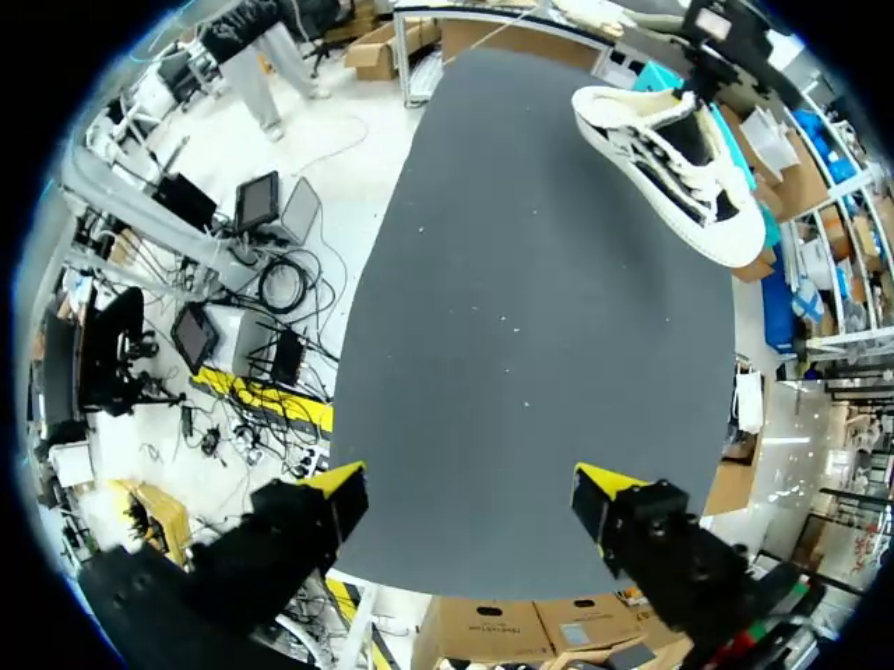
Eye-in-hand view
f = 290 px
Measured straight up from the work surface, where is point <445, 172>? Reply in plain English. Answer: Point <445, 172> is 0.000 m above the work surface.
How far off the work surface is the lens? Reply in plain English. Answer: The camera is 0.369 m above the work surface.
